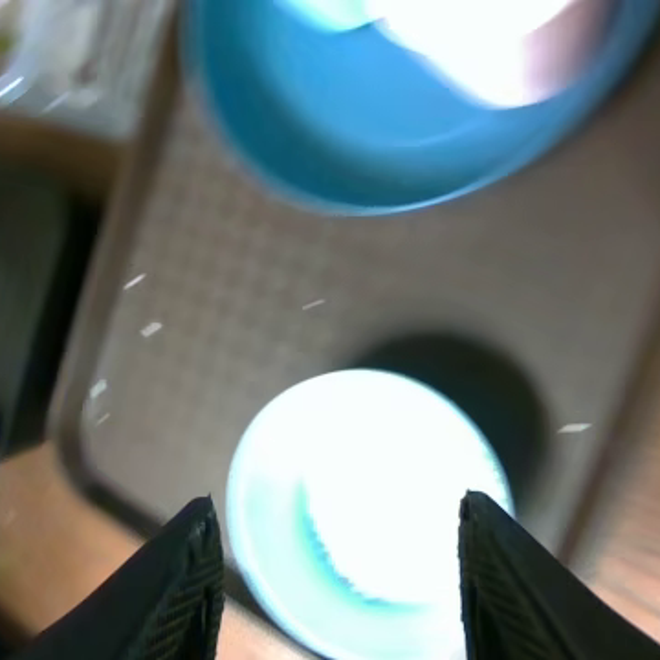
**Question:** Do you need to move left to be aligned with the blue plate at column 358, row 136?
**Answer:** no

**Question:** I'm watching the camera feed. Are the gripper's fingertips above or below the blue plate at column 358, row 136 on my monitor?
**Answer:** below

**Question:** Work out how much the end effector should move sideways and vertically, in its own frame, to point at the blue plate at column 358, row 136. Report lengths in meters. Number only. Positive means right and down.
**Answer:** (0.014, -0.035)

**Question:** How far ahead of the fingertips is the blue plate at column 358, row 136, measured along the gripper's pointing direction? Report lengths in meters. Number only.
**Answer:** 0.237

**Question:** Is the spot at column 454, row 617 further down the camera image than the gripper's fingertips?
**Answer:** yes

